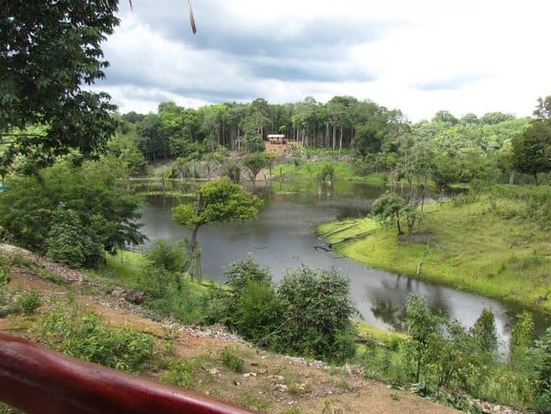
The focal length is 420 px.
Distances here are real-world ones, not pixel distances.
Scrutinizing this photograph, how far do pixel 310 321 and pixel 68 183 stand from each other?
14.4 metres

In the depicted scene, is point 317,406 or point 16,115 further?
point 16,115

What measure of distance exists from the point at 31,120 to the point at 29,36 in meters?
1.96

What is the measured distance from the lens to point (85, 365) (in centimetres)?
88

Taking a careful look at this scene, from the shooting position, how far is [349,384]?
25.2ft

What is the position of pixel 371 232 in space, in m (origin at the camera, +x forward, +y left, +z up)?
(37.25, -8.65, -2.31)

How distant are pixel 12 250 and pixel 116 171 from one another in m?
9.86

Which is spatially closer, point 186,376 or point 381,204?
point 186,376

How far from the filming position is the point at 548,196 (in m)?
35.2

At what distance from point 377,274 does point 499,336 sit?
447 inches

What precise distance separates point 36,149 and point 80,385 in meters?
13.5

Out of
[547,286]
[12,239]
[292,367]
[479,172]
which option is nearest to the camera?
[292,367]

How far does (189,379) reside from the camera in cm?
614

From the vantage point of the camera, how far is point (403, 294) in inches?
1012

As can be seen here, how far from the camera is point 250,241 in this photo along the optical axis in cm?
3675

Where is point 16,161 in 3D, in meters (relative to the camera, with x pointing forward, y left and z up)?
(24.90, 14.62, 2.60)

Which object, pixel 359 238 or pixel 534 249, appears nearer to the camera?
pixel 534 249

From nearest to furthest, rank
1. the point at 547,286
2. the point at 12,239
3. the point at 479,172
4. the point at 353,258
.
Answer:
the point at 12,239 < the point at 547,286 < the point at 353,258 < the point at 479,172

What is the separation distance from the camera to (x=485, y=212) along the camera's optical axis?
3621cm

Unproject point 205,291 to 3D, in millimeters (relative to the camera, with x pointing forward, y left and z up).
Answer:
(18979, 3066, -3730)

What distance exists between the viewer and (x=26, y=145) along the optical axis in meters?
11.8

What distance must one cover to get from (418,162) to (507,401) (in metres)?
32.9

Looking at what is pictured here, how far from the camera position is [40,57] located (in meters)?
9.51
